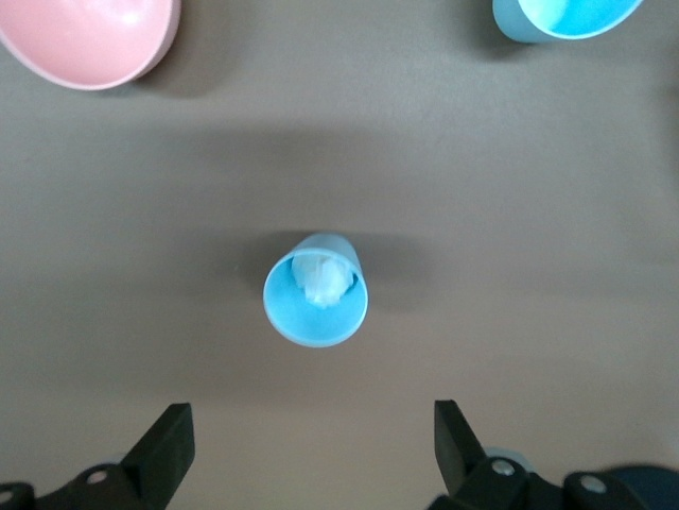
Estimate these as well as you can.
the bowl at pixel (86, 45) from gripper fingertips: 32.4 centimetres.
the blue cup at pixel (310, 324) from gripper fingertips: 17.3 centimetres.
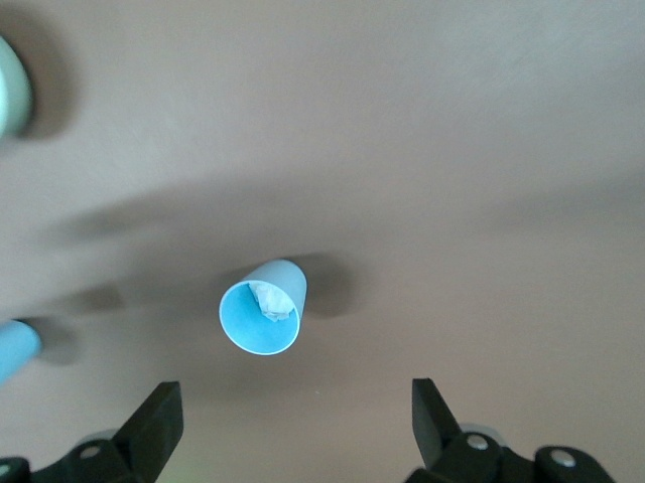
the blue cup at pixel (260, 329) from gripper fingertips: 21.7 centimetres.
